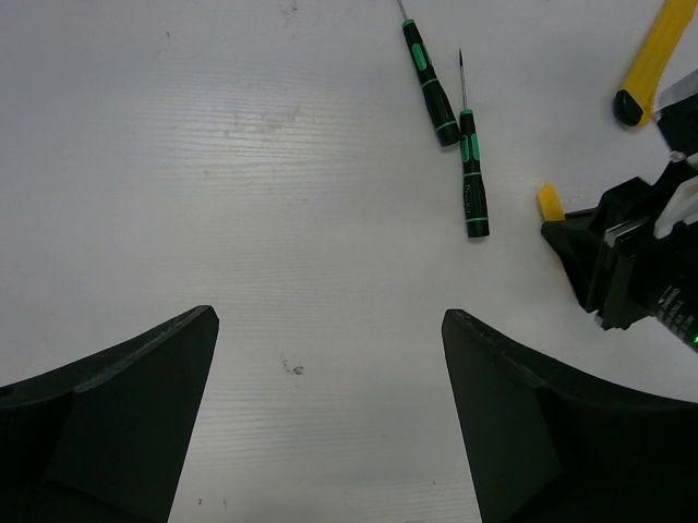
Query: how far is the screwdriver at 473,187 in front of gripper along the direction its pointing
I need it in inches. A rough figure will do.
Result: 7 in
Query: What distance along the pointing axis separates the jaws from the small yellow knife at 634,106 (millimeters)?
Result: 226 mm
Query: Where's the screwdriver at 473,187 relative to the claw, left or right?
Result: right
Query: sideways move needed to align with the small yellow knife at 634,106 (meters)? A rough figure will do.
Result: right: 0.23 m
